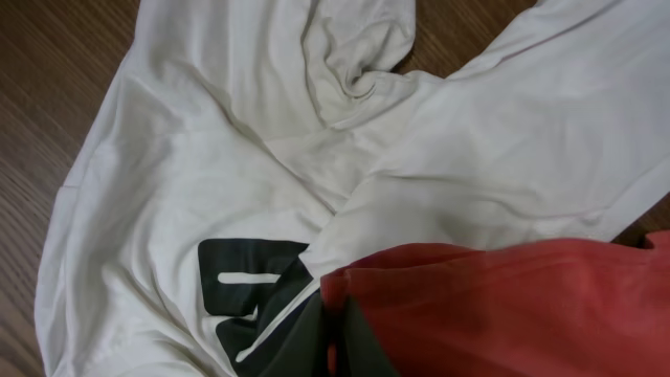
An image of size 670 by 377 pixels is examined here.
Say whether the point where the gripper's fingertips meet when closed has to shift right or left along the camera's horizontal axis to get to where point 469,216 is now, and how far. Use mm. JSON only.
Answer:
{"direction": "right", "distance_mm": 73}

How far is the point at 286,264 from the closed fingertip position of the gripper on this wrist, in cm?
10.4

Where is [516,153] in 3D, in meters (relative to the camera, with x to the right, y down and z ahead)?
(0.096, -0.019, 0.178)

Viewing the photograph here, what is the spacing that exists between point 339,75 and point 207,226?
112 millimetres

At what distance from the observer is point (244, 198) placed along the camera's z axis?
190mm

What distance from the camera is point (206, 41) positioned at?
0.566 feet

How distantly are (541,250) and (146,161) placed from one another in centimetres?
21.6

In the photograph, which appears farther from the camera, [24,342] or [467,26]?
[24,342]

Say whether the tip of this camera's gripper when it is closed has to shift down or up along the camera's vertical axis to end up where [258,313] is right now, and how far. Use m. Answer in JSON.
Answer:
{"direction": "down", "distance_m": 0.039}

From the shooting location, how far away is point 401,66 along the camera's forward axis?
183mm

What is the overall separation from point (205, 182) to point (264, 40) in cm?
8.3

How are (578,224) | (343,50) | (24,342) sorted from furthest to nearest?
(24,342) > (578,224) > (343,50)

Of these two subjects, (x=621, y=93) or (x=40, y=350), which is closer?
(x=621, y=93)

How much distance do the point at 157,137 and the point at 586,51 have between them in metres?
0.229

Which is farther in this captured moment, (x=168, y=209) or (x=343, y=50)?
(x=168, y=209)

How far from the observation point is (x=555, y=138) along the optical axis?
0.583ft

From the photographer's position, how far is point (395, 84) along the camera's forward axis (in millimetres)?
174

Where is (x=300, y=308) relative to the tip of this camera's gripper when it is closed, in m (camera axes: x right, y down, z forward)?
(-0.019, 0.034, 0.098)

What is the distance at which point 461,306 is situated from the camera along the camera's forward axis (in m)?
0.173

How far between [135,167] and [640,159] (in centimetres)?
26.9

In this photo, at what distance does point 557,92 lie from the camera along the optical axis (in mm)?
177

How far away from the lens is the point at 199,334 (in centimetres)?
20.5

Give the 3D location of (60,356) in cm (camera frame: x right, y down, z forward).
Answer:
(-16.6, 10.1, 20.3)

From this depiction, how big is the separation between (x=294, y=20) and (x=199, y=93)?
0.062 m

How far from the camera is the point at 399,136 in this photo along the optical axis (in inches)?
7.21

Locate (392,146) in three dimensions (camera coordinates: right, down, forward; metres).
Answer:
(0.031, -0.023, 0.184)

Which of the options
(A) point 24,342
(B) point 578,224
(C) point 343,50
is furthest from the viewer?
(A) point 24,342
